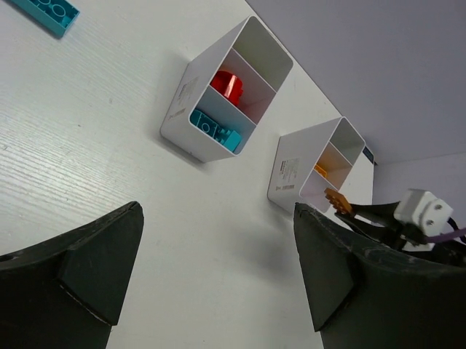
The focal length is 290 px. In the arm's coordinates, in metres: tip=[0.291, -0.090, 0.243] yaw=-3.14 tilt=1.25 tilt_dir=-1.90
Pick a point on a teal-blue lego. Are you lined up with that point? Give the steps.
Teal-blue lego: at (55, 14)
Going straight down, the gripper lands at: (75, 226)
Error right in the picture ≈ -0.056 m
Error up in the picture ≈ 0.221 m
Picture right, in the arm's axes = (cos(yaw), sin(yaw)) = (cos(-3.14), sin(-3.14)) = (-1.000, -0.002)
Picture up, in the arm's axes = (-sin(yaw), cos(yaw)) = (0.002, -1.000)
Move = error right × picture right + error up × picture up = -0.056 × (-1.000, -0.002) + 0.221 × (0.002, -1.000) = (0.056, -0.221) m
Target = tip + move = (0.291, -0.090) + (0.056, -0.221) = (0.347, -0.311) m
Distance to move = √(0.056² + (-0.221)²) = 0.228 m
Lined up (within 0.02 m)? 0.228 ≥ 0.02, so no
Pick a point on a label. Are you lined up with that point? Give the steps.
Label: at (288, 166)
Going straight down, the gripper lands at: (75, 226)
Error right in the picture ≈ 0.335 m
Error up in the picture ≈ 0.122 m
Picture right, in the arm's axes = (cos(yaw), sin(yaw)) = (cos(-3.14), sin(-3.14)) = (-1.000, -0.002)
Picture up, in the arm's axes = (-sin(yaw), cos(yaw)) = (0.002, -1.000)
Move = error right × picture right + error up × picture up = 0.335 × (-1.000, -0.002) + 0.122 × (0.002, -1.000) = (-0.335, -0.123) m
Target = tip + move = (0.291, -0.090) + (-0.335, -0.123) = (-0.044, -0.213) m
Distance to move = √((-0.335)² + (-0.123)²) = 0.357 m
Lined up (within 0.02 m)? 0.357 ≥ 0.02, so no
